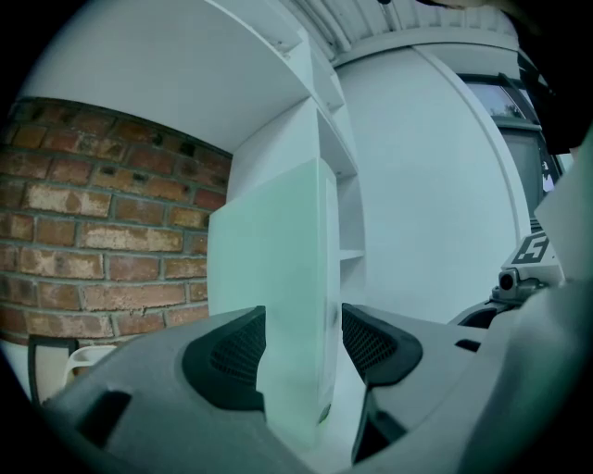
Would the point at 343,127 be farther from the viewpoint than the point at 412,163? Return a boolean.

true

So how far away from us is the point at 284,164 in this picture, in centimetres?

18.8 centimeters

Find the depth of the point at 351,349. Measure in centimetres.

7.3 centimeters

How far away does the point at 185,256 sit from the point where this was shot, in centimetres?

26.7 centimeters

